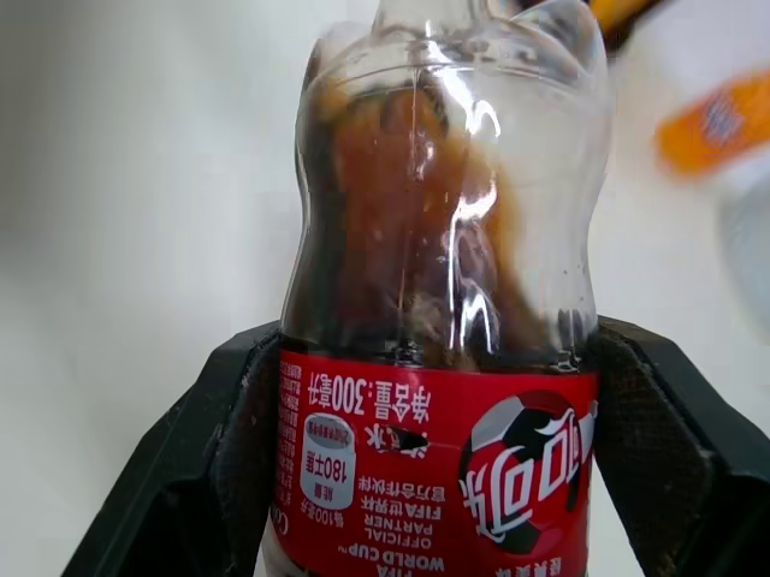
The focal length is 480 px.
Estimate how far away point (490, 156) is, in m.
0.08
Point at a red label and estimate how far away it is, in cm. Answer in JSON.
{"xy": [418, 471], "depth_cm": 6.5}
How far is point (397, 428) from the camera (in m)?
0.07
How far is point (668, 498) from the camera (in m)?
0.07
